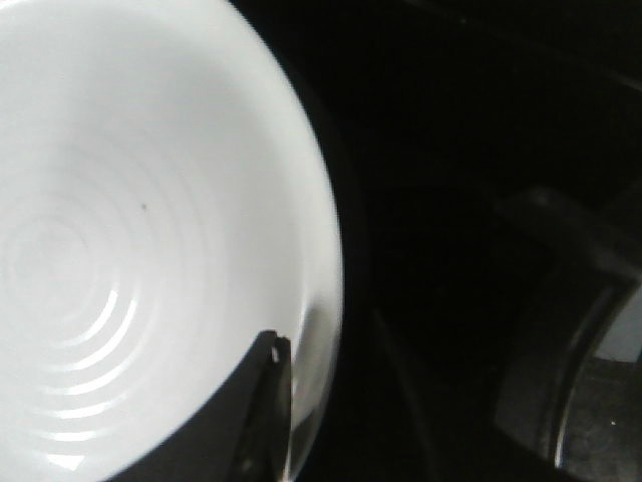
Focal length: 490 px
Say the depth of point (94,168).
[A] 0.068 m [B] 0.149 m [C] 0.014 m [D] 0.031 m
B
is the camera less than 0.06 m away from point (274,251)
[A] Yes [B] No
B
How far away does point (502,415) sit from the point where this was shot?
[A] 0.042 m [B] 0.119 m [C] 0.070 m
B
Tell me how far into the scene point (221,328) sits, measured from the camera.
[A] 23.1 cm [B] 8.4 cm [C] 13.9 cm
C
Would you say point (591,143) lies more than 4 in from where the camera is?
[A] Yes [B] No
A
